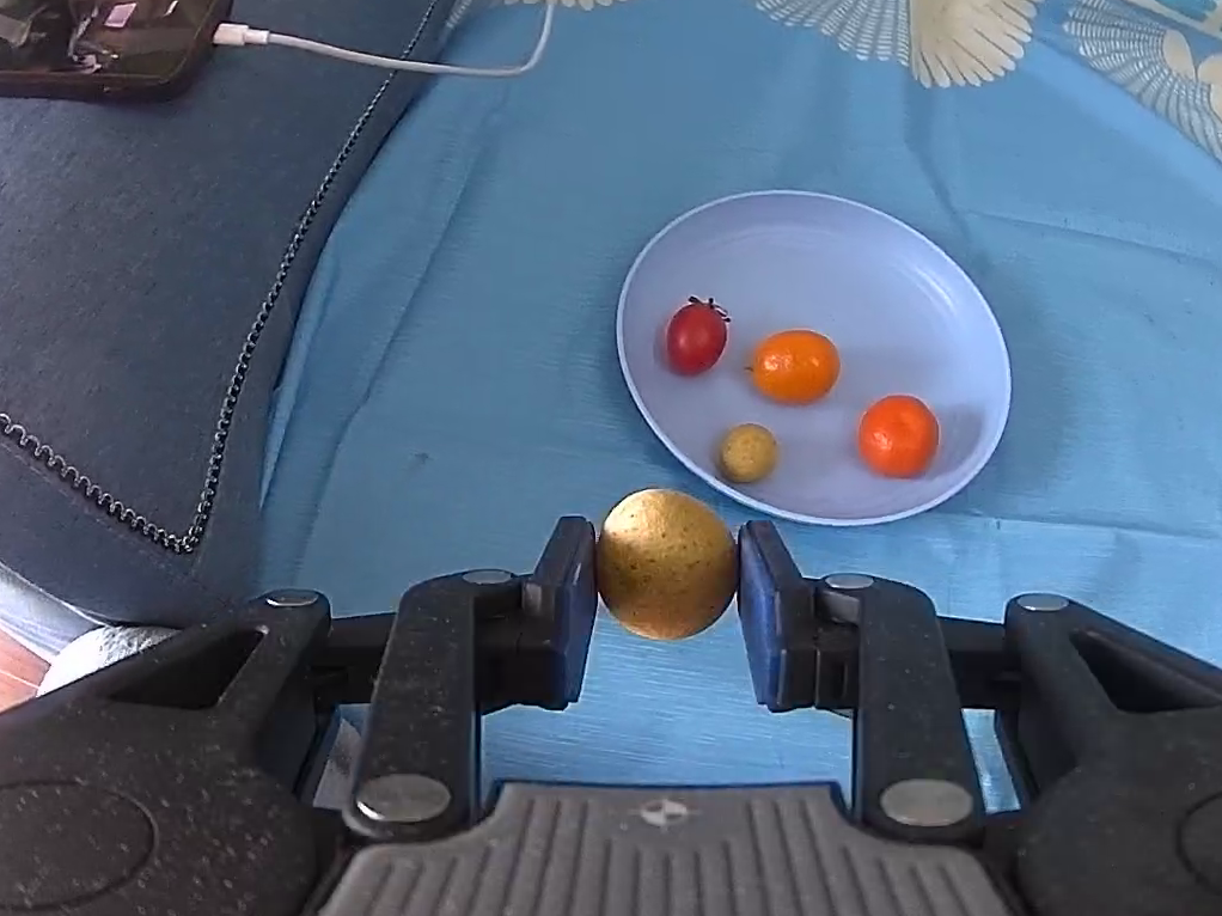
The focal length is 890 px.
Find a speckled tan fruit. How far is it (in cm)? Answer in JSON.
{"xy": [666, 553], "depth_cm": 12.7}
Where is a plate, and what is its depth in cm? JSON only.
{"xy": [778, 256], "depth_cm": 46.3}
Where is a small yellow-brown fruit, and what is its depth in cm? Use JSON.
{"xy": [745, 456], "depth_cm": 37.6}
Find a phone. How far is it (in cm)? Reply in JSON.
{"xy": [41, 30], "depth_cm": 28.1}
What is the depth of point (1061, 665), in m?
0.075
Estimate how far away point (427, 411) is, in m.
0.392
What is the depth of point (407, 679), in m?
0.076
